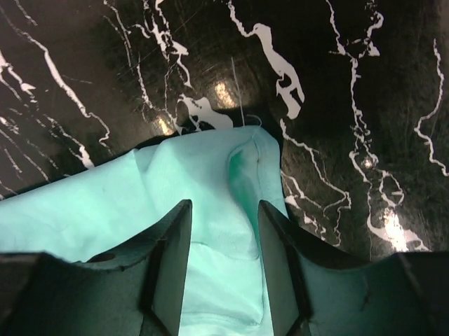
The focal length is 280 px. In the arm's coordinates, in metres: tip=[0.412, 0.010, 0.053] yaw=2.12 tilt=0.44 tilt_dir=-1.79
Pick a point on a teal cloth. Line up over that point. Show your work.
Teal cloth: at (81, 215)
Where the gripper would land: (235, 184)
Offset right in the image ≈ -0.168 m
Offset up in the image ≈ -0.088 m
Image right, in the arm's axes = (cos(yaw), sin(yaw)) = (cos(2.12), sin(2.12)) = (-0.522, 0.853)
Image up, in the arm's axes = (-sin(yaw), cos(yaw)) = (-0.853, -0.522)
Move = offset right × image right + offset up × image up = -0.168 × (-0.522, 0.853) + (-0.088) × (-0.853, -0.522) = (0.163, -0.097) m
Goal = tip + move = (0.412, 0.010) + (0.163, -0.097) = (0.575, -0.087) m
Length of the move = √(0.163² + (-0.097)²) = 0.190 m
Lined up already (within 0.02 m)? 0.190 ≥ 0.02, so no
